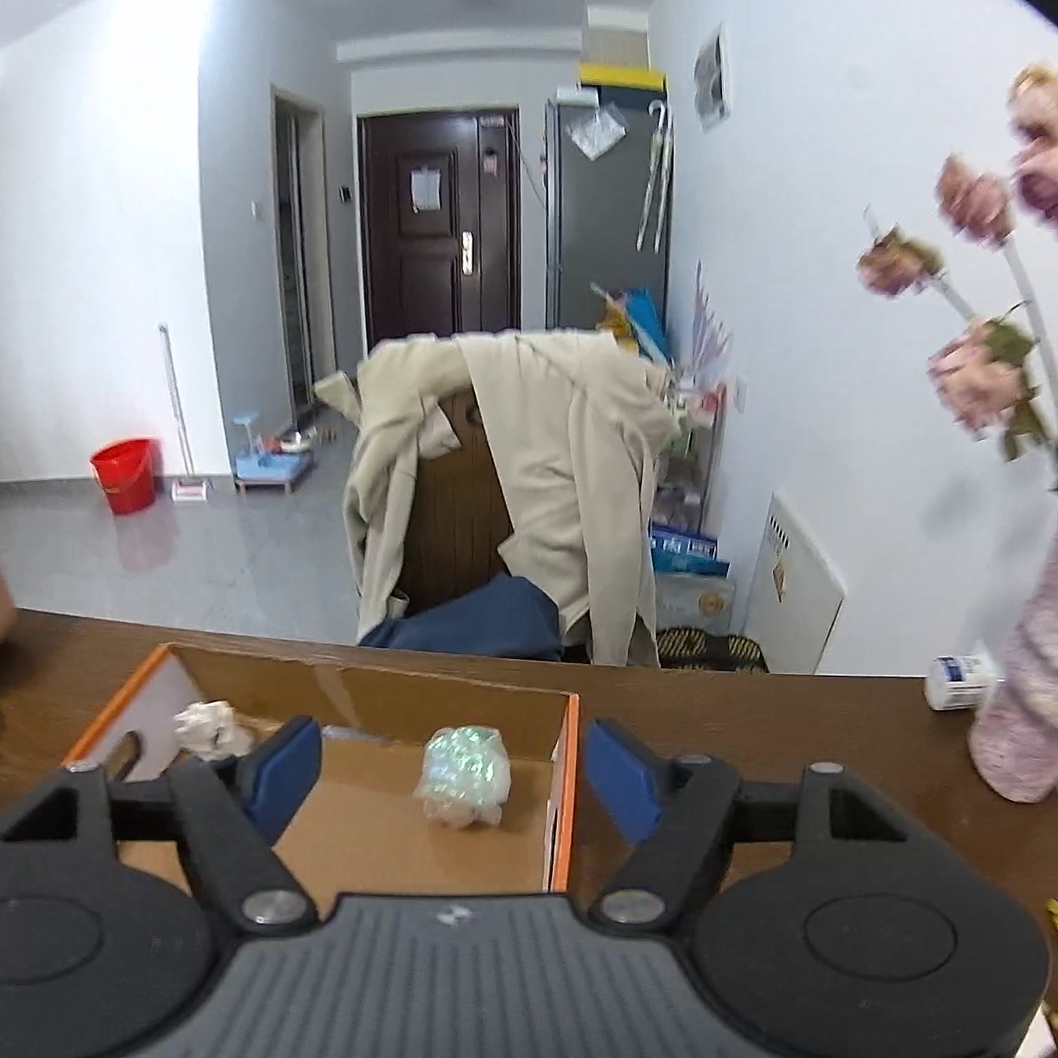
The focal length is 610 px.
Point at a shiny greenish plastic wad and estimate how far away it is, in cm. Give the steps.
Location: (465, 768)
Edges: (421, 767), (510, 786)
Size in pixels = √((510 - 421)² + (786 - 767)²) = 91 px
Actual size ≈ 5.8 cm
Depth = focal length · actual size / size in pixels = 610 · 5.8 / 91 = 38.9 cm
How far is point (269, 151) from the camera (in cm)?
246.0
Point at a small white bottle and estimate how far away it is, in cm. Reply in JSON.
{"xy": [959, 680], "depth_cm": 41.5}
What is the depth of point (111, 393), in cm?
249.8
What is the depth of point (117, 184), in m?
1.935
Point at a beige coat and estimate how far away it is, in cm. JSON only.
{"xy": [537, 494], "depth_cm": 93.7}
